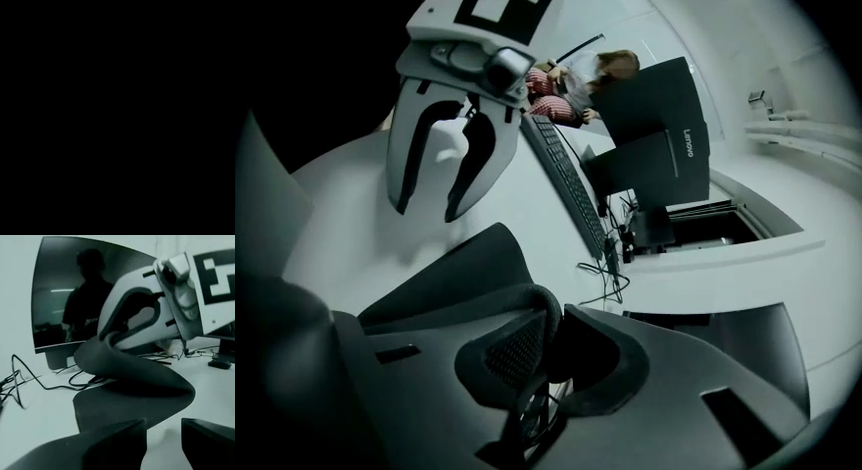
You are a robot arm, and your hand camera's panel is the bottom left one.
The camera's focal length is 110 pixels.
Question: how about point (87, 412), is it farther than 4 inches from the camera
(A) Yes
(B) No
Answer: (A)

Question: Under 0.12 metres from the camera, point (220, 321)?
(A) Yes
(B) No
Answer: (A)

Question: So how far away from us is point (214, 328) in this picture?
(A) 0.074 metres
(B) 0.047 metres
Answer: (A)

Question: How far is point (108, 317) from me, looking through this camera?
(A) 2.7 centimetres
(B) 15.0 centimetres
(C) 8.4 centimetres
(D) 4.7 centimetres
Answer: (B)

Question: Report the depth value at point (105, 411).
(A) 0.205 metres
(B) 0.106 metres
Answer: (A)

